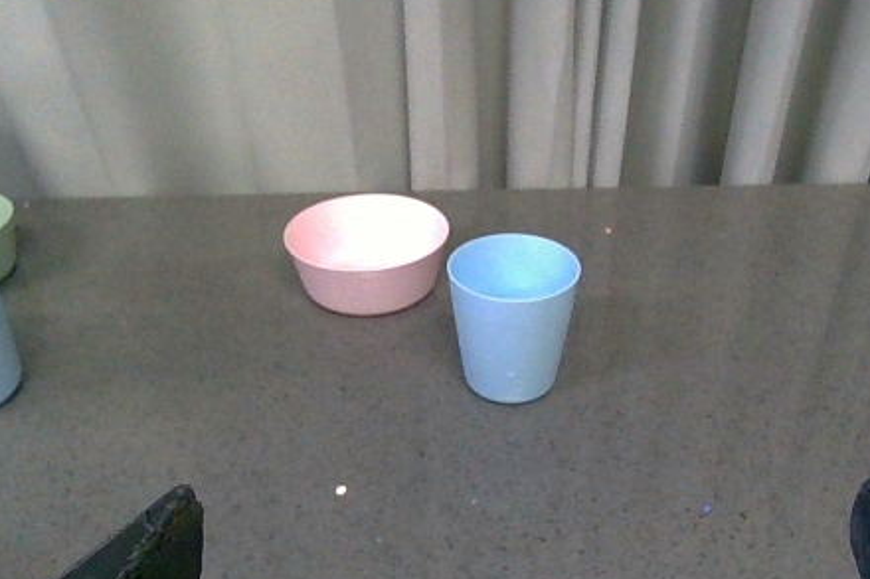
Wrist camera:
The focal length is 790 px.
To fit around the cup @ (x=513, y=279), the fingers should spread 64 mm.
Comparing how far the cup @ (x=513, y=279) and the pink bowl are from the camera, the nearer is the cup.
The length of the cup @ (x=513, y=279) is about 104 mm.
